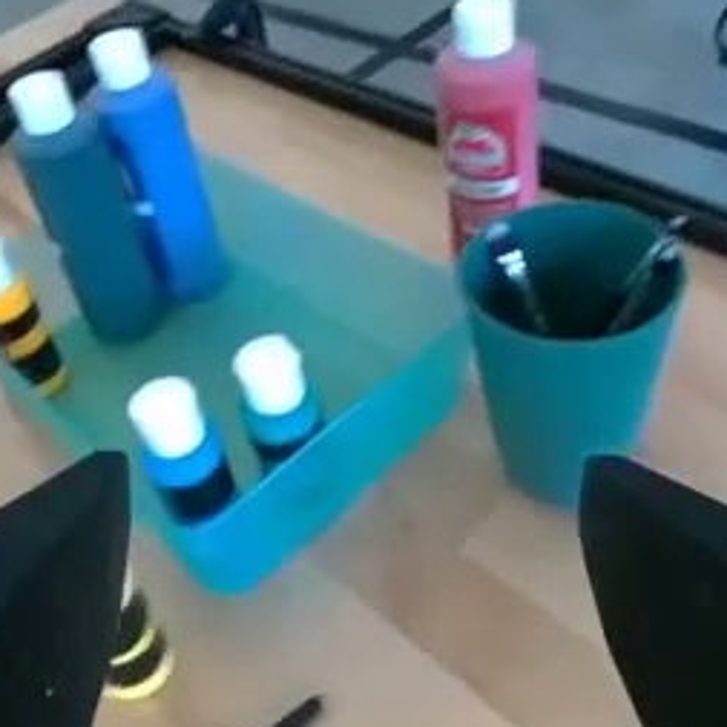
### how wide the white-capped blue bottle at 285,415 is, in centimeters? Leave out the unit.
3.1

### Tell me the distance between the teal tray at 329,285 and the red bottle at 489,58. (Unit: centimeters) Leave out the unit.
16.1

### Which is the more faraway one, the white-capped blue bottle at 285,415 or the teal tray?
teal tray

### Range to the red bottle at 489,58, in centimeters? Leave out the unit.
45.1

